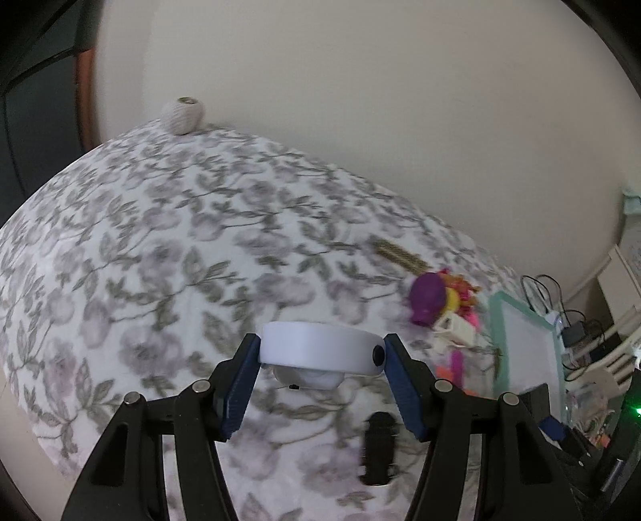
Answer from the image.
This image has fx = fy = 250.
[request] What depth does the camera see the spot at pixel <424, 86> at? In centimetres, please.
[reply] 35
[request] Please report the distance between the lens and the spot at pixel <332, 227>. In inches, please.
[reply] 15
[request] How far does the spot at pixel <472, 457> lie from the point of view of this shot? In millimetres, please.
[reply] 197
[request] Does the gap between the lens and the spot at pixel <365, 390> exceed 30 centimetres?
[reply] nope
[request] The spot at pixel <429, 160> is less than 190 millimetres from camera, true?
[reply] nope
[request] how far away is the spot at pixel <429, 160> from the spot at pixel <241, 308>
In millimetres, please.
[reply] 467
